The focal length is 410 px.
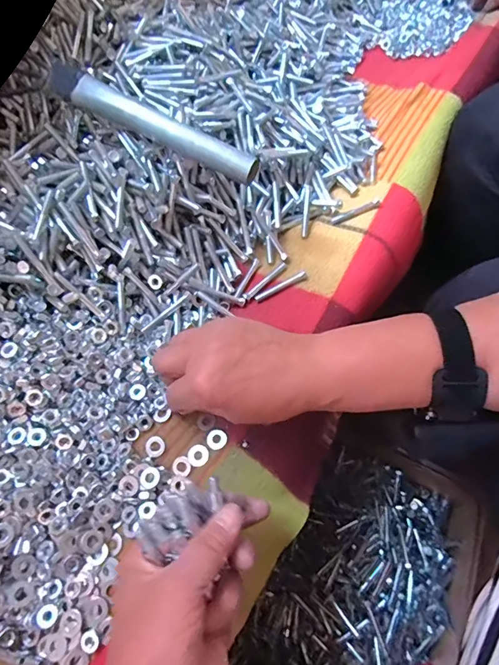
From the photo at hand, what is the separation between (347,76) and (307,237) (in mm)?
308

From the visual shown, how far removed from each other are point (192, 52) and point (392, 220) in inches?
11.46

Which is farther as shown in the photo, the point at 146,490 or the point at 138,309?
the point at 138,309

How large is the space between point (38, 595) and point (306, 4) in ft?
2.498

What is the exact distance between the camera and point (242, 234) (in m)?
0.433

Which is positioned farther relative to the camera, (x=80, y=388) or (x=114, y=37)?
(x=114, y=37)

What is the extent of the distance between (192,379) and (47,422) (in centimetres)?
14.1

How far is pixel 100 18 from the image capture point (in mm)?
460

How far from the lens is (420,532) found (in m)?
0.601

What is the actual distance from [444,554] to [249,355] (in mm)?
504

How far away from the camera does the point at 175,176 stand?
1.244 ft

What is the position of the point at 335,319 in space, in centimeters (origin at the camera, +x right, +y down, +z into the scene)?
(8.3, -1.2, 39.2)

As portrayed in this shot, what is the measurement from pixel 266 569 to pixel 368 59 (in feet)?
2.320

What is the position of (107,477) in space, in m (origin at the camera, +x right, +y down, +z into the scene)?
(-0.118, 0.121, 0.338)

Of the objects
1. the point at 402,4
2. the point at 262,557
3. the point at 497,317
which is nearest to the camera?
the point at 497,317

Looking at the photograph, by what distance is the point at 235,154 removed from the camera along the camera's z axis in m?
0.349

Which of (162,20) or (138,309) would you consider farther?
(162,20)

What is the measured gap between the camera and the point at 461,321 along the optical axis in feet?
0.958

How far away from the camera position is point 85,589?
0.309 m

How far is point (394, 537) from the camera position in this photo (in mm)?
570

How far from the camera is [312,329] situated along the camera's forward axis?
0.381 m

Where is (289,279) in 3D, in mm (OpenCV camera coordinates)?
(41, -54, 411)

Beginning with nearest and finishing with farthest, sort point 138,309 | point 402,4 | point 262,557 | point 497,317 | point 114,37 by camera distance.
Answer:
point 497,317 → point 262,557 → point 138,309 → point 114,37 → point 402,4
